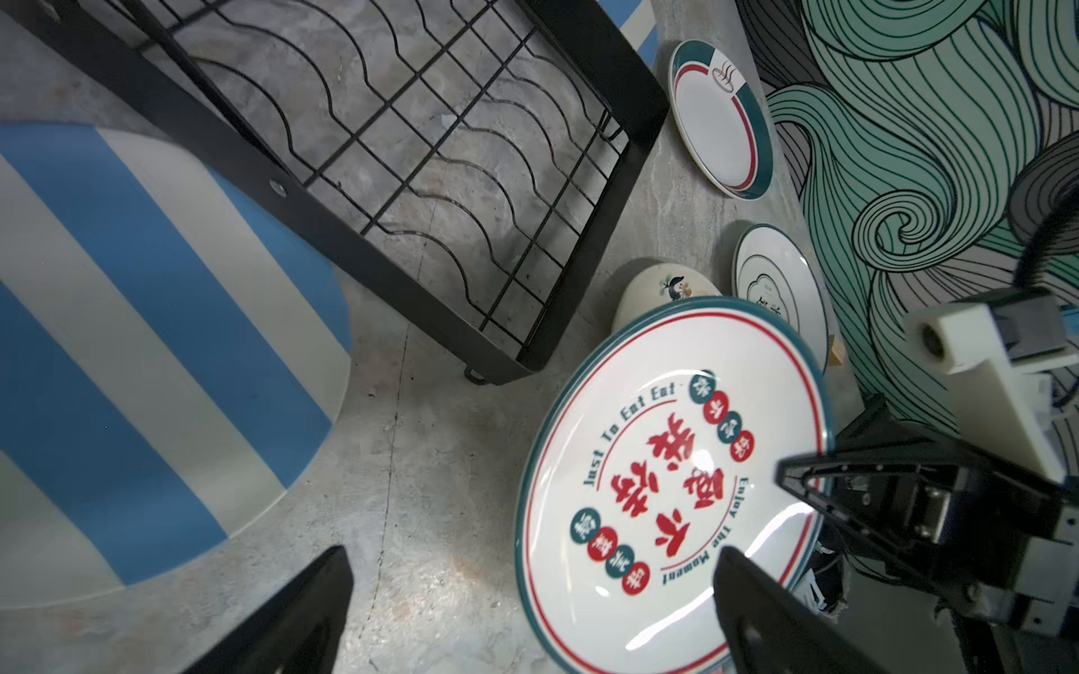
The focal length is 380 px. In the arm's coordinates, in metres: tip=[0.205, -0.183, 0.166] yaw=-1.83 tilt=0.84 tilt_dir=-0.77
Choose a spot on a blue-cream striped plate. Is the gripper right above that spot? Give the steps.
Blue-cream striped plate: at (147, 350)
Going straight down, the gripper lands at: (402, 494)
Error right in the image ≈ -0.125 m
Error up in the image ≈ 0.070 m
Image right, in the arm's axes = (cos(yaw), sin(yaw)) = (cos(-1.83), sin(-1.83)) = (-0.256, -0.967)
Image up, in the arm's axes = (-sin(yaw), cos(yaw)) = (0.967, -0.256)
Move = error right * image right + error up * image up = -0.125 * (-0.256, -0.967) + 0.070 * (0.967, -0.256) = (0.100, 0.103) m
Target = tip + move = (0.205, -0.183) + (0.100, 0.103) = (0.305, -0.080) m
Distance to move = sqrt(0.100^2 + 0.103^2) = 0.144 m
Lined up (within 0.02 m)? 0.144 >= 0.02, so no
